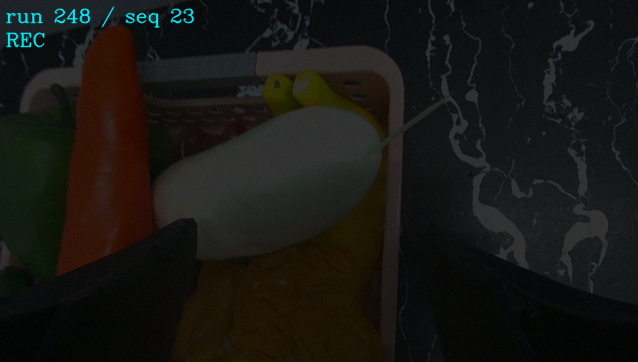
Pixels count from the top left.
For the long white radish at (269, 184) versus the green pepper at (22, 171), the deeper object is the green pepper.
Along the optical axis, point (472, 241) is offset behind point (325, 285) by 6.4 centimetres.
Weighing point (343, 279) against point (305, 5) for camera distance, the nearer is point (343, 279).
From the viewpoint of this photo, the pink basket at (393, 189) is 15.5 centimetres away.
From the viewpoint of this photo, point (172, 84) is 19.0 centimetres away.
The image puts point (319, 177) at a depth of 13.9 centimetres.
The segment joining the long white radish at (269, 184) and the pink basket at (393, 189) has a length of 4.9 centimetres.
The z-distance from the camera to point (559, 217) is 21.0 centimetres.
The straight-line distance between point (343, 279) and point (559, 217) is 13.1 centimetres.
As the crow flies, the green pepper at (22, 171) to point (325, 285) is 13.8 centimetres.
